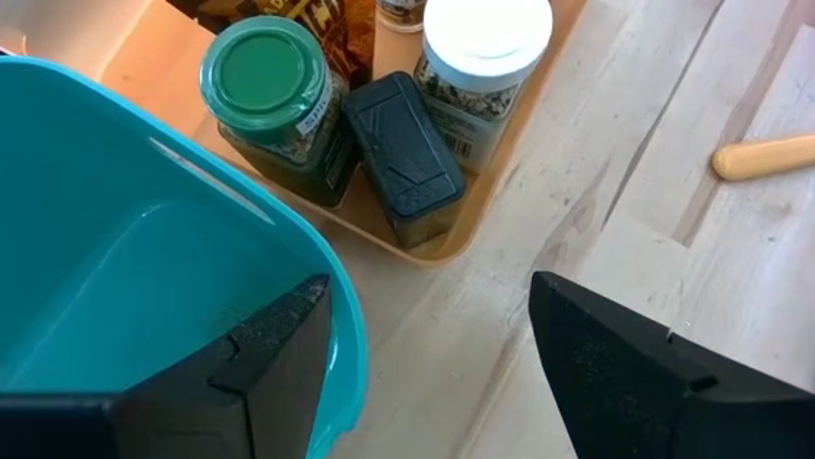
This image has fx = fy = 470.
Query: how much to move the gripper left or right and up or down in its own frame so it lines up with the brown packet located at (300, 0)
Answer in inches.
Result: Left by 1.8 in, up by 2.7 in.
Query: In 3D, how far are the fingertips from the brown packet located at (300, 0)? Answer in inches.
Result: 5.6 in.
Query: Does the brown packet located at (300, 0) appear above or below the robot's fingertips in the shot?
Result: Above.
